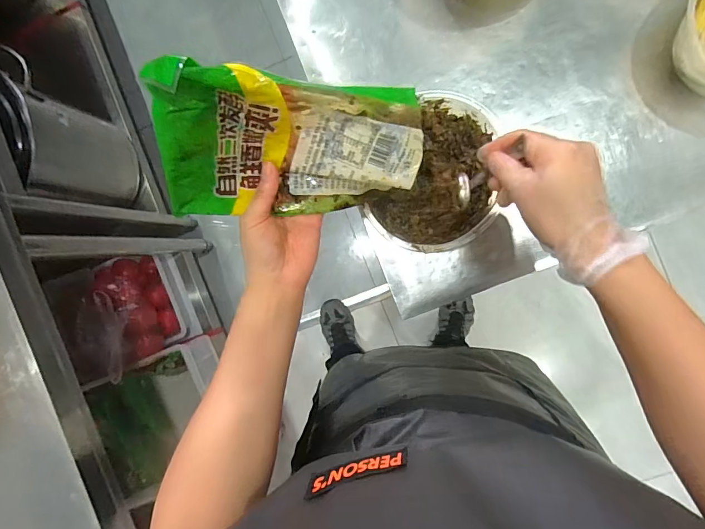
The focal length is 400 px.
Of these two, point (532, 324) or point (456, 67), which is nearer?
point (456, 67)

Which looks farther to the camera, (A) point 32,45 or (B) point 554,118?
(A) point 32,45

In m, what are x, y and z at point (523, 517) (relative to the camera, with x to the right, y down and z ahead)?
(0.080, 0.118, 0.188)

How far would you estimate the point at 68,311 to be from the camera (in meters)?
1.152

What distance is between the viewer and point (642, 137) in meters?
0.456

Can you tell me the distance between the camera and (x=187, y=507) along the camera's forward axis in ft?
0.949

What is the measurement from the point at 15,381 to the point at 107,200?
0.606 metres

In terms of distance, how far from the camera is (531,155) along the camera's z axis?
12.01 inches

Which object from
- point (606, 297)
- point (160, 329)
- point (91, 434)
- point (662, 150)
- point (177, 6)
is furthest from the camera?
point (177, 6)

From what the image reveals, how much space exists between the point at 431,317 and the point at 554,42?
95.9 cm

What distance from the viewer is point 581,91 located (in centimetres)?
46.2

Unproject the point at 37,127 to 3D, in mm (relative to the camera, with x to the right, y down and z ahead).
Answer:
(-678, -295, 871)

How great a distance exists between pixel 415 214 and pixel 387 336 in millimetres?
947

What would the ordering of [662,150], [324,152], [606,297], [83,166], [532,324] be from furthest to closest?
1. [532,324]
2. [83,166]
3. [662,150]
4. [324,152]
5. [606,297]

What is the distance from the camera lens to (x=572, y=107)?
464 mm

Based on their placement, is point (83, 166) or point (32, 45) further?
point (32, 45)

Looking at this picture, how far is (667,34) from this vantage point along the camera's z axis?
44.9 centimetres

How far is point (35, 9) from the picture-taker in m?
1.250

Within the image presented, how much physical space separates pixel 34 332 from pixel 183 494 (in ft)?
1.432

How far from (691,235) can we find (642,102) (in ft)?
3.330

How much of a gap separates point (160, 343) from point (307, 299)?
440 mm

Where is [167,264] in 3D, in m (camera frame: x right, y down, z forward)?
(-0.521, -0.001, 1.142)

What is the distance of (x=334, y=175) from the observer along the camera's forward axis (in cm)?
34.3
